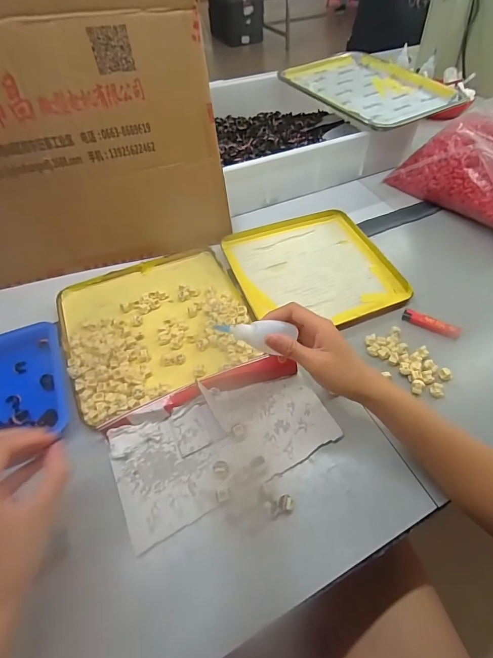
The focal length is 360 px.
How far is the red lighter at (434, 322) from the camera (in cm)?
51.9
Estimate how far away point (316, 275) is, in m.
0.586
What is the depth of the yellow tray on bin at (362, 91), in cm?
78.4
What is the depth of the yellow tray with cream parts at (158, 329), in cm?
50.8
